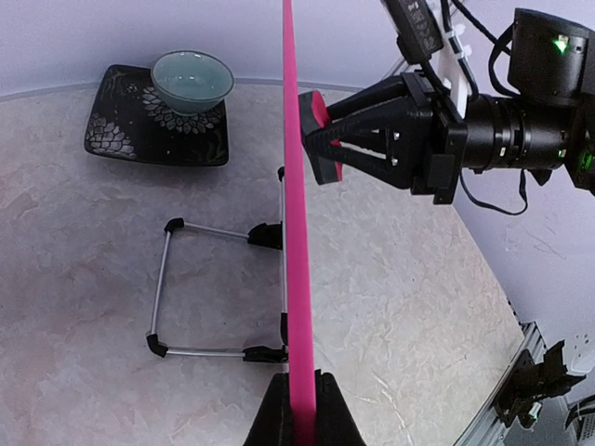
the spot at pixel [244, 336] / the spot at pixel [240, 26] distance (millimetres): 483
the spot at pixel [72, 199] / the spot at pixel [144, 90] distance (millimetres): 212
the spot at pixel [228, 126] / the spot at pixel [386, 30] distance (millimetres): 452
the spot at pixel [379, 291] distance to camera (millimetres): 459
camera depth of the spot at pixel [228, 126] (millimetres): 491
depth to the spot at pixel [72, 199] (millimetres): 317
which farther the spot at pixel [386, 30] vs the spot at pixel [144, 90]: spot at pixel [386, 30]
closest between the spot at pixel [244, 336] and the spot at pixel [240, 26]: spot at pixel [244, 336]
